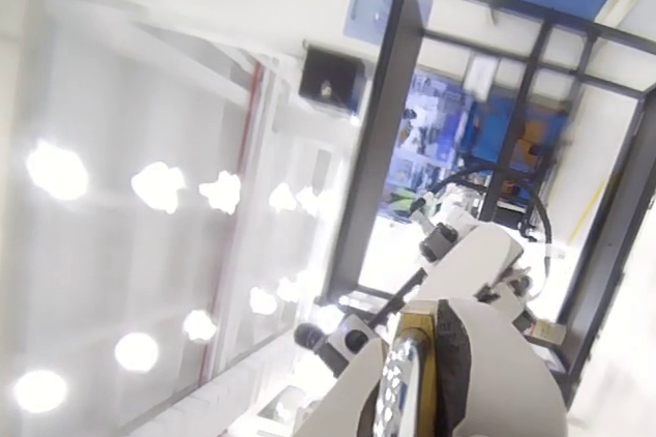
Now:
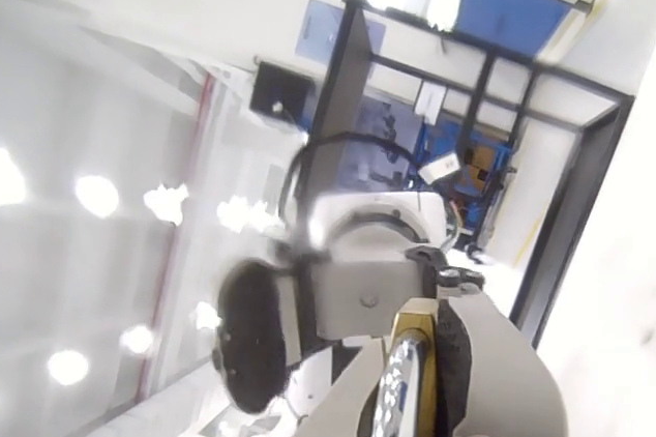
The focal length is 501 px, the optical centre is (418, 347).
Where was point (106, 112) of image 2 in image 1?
[162, 105]
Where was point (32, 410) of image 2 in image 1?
[104, 393]
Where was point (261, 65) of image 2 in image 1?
[309, 50]
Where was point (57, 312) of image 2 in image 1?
[125, 300]
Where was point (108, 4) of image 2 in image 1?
out of view
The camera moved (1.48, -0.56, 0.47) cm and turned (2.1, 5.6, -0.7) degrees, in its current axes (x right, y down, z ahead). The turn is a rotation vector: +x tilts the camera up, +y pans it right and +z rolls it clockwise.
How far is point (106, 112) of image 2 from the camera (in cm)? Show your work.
Match in image 1: (162, 105)
Lens distortion: too large to triangulate
Depth by eye ~ 397.4 cm
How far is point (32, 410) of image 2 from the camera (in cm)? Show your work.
Match in image 1: (104, 393)
Lens distortion: too large to triangulate
Depth by eye ~ 427.5 cm
